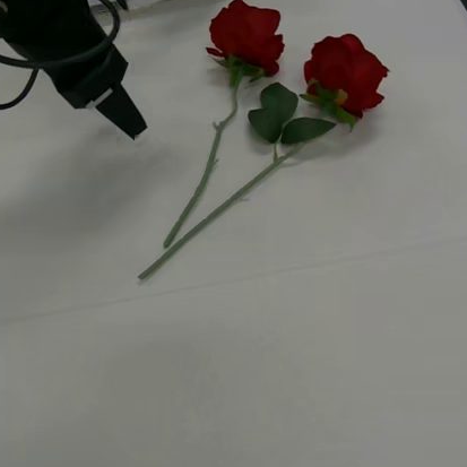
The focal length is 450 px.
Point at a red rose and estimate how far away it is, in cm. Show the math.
Position in the image: (248, 34)
Opposite edges: (212, 23), (283, 46)
Span in the image = sqrt((283 - 212)^2 + (46 - 23)^2) = 75 px
Physical span: about 8.7 cm
Distance from the camera = focal length * physical span / span in the image = 450 * 8.7 / 75 = 52.2 cm
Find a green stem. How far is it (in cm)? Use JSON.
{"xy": [278, 162], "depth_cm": 48.3}
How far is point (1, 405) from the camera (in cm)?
40.5
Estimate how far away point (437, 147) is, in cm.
46.9
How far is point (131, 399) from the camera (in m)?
0.394
